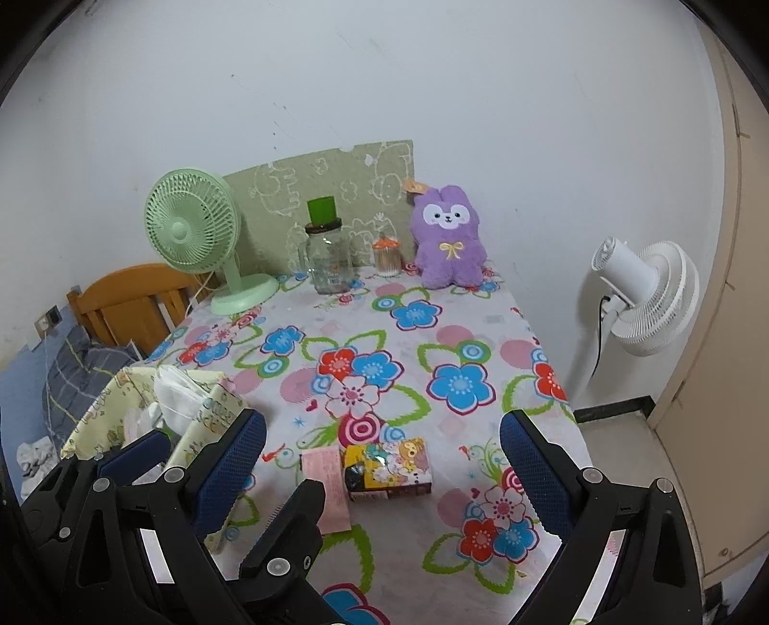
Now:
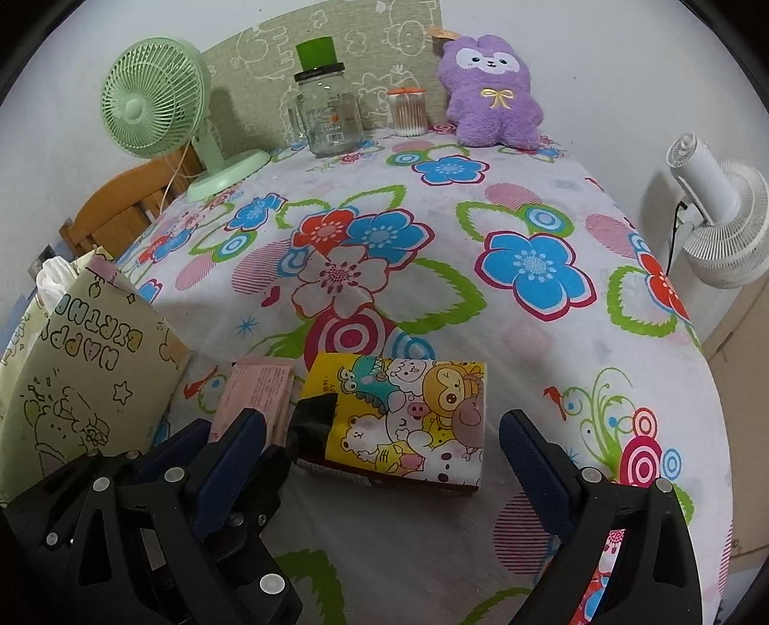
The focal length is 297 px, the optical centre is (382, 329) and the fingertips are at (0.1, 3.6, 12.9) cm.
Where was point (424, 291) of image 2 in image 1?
[398, 404]
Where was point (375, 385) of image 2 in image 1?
[379, 454]
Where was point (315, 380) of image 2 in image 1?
[351, 456]
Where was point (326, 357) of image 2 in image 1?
[353, 443]
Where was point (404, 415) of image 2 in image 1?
[394, 463]
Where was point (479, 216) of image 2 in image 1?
[431, 354]
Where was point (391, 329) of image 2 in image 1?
[383, 424]
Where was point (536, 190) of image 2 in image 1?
[471, 327]
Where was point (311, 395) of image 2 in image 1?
[351, 463]
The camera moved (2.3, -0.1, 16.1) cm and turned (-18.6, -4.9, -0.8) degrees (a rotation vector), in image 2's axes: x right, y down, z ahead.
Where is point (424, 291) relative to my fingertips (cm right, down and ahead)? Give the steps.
Same point in image 1: (398, 404)
Lens distortion: too large to triangulate
Depth by eye ~ 17.2 cm
Right of the camera = (x - centre x) * depth / focal length = (424 - 382) * 17.2 / 297 = 2.4 cm
Down from the camera = (y - centre y) * depth / focal length = (291 - 329) * 17.2 / 297 = -2.2 cm
From the fingertips = (right, down, depth) - fingertips = (2.4, -2.2, 17.2) - (0.1, 3.6, 12.9) = (2.3, -5.8, 4.3) cm
Between the fingers? no
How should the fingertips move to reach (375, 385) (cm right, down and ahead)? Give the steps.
Same point in image 1: (379, 454)
Lens distortion: too large to triangulate
Depth by eye ~ 11.2 cm
Right of the camera = (x - centre x) * depth / focal length = (375 - 382) * 11.2 / 297 = -0.3 cm
Down from the camera = (y - centre y) * depth / focal length = (385 - 329) * 11.2 / 297 = 2.1 cm
From the fingertips = (right, down, depth) - fingertips = (-0.3, 2.1, 11.2) - (0.1, 3.6, 12.9) = (-0.4, -1.5, -1.7) cm
Between the fingers? no
